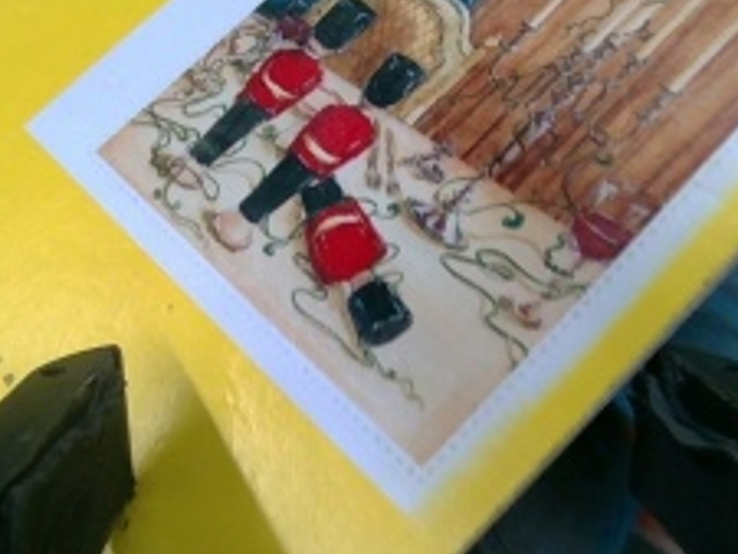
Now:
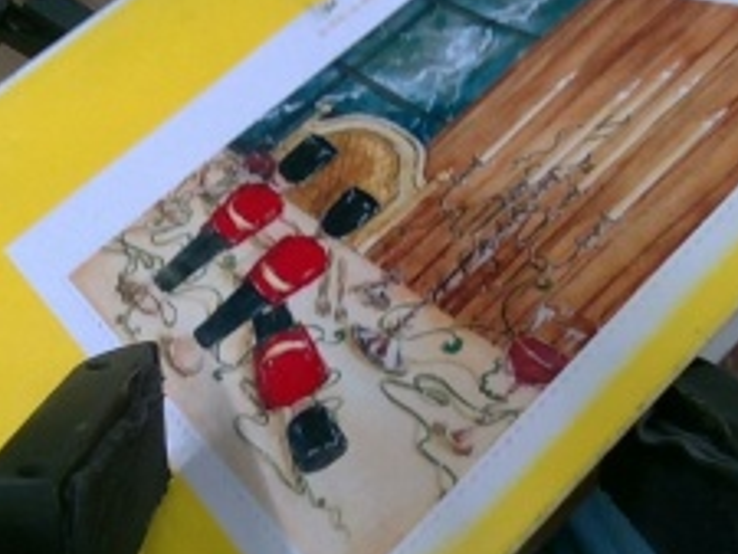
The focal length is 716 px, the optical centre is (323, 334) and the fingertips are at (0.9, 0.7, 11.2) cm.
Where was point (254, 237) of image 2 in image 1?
[294, 107]
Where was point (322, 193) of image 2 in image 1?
[362, 60]
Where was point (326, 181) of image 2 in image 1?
[366, 47]
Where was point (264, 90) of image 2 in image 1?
out of view
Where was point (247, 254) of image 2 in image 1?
[288, 124]
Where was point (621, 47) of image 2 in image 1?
out of view
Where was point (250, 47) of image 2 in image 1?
out of view
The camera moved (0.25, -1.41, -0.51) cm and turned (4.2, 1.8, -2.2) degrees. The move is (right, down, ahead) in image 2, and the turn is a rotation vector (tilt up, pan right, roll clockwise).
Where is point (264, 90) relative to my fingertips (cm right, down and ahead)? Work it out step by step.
In image 1: out of view, so can't triangulate
Depth ≈ 13.0 cm
Right of the camera = (x - centre x) · depth / focal length = (264 - 323) · 13.0 / 716 = -1.1 cm
Down from the camera = (y - centre y) · depth / focal length = (90 - 334) · 13.0 / 716 = -4.4 cm
From the fingertips = (right, down, depth) - fingertips = (-1.1, -4.4, 13.0) - (0.9, 0.7, 11.2) = (-2.0, -5.1, 1.8) cm
Between the fingers? no
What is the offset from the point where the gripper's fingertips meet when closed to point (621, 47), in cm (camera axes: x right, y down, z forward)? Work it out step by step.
In image 1: out of view, so can't triangulate
Depth ≈ 11.1 cm
Right of the camera = (x - centre x) · depth / focal length = (621 - 323) · 11.1 / 716 = 4.6 cm
Down from the camera = (y - centre y) · depth / focal length = (47 - 334) · 11.1 / 716 = -4.4 cm
From the fingertips = (right, down, depth) - fingertips = (4.6, -4.4, 11.1) - (0.9, 0.7, 11.2) = (3.7, -5.1, -0.1) cm
Between the fingers? no
